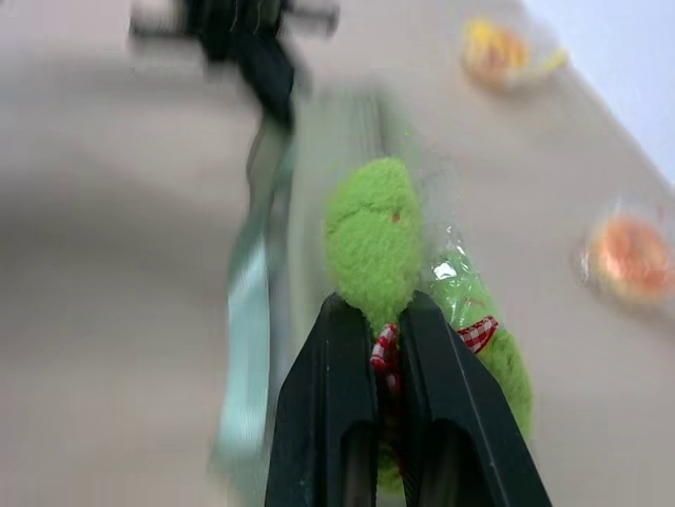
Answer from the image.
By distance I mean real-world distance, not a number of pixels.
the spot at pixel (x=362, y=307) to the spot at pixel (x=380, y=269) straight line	0.8 cm.
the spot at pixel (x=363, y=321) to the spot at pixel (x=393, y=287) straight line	0.9 cm.
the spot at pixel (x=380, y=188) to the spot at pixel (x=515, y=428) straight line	5.1 cm.
